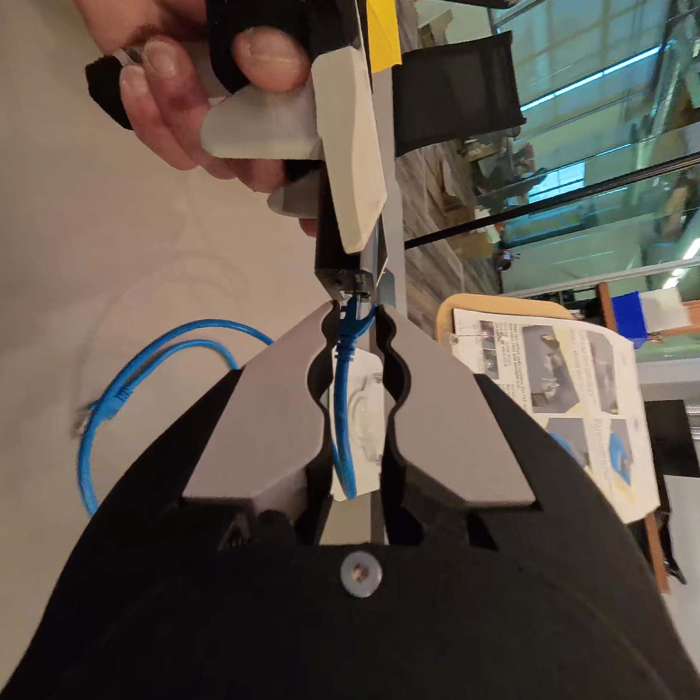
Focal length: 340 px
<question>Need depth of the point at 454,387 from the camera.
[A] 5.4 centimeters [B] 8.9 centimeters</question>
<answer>B</answer>
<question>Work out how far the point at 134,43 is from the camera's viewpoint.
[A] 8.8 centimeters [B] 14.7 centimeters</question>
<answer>B</answer>
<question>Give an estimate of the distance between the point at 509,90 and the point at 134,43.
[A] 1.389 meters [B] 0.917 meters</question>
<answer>A</answer>
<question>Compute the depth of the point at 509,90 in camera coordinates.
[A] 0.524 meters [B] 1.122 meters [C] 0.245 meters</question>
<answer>B</answer>
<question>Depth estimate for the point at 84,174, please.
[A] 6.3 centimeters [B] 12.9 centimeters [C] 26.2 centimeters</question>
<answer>C</answer>
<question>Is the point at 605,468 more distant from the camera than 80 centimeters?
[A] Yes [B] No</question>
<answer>B</answer>
